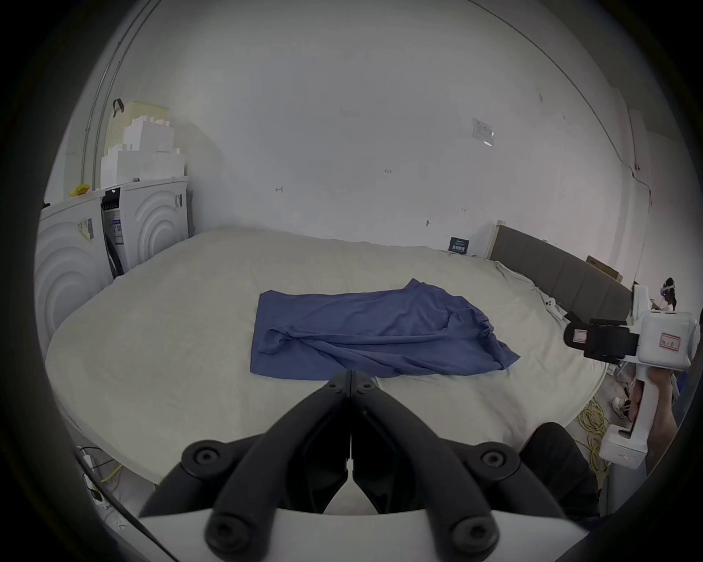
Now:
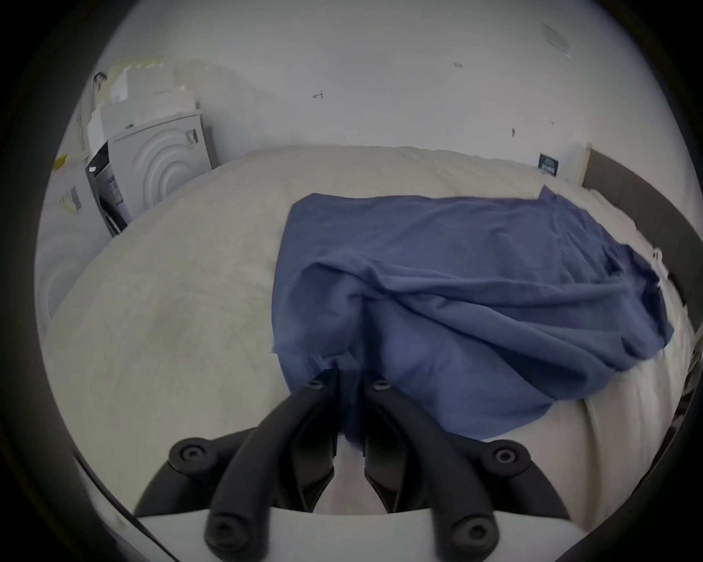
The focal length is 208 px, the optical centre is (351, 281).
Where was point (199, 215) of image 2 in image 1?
[201, 286]
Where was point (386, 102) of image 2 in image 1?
[328, 202]
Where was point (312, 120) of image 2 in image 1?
[271, 209]
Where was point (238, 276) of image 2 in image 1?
[238, 326]
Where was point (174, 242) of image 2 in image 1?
[190, 301]
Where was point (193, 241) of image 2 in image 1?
[205, 304]
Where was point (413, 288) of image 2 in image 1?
[302, 335]
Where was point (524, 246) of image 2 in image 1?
[368, 319]
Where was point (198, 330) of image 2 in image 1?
[223, 345]
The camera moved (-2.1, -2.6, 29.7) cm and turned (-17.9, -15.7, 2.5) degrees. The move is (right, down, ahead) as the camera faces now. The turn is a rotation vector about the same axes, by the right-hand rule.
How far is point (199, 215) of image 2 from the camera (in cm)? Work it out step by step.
Match in image 1: (201, 286)
Lens distortion: too large to triangulate
Depth by eye: about 29.2 cm
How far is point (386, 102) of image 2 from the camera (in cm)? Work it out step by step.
Match in image 1: (328, 202)
Lens distortion: too large to triangulate
Depth by eye: about 70.5 cm
